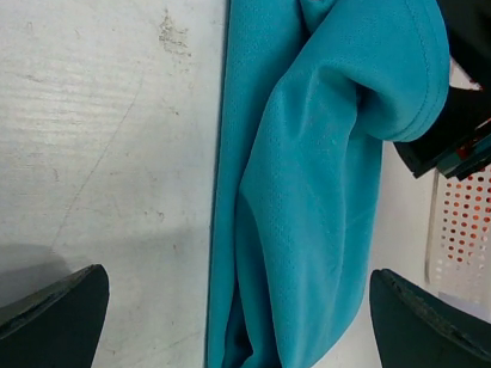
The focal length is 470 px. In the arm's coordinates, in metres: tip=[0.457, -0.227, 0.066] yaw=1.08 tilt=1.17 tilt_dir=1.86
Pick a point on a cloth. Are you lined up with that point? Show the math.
Cloth: pixel (338, 48)
Going straight down, the gripper lands at: (134, 255)
Gap right in the image ≈ 0.074 m
Gap up in the image ≈ 0.080 m
Image right, in the arm's axes = (cos(yaw), sin(yaw)) = (cos(1.08), sin(1.08)) = (0.471, 0.882)
Image up, in the arm's axes = (-sin(yaw), cos(yaw)) = (-0.882, 0.471)
Move = gap right · image right + gap up · image up = 0.074 · (0.471, 0.882) + 0.080 · (-0.882, 0.471) = (-0.036, 0.103) m
New position = tip + move = (0.457, -0.227) + (-0.036, 0.103) = (0.421, -0.124) m
Distance to move = √((-0.036)² + 0.103²) = 0.109 m
Lined up (within 0.02 m)? 0.109 ≥ 0.02, so no
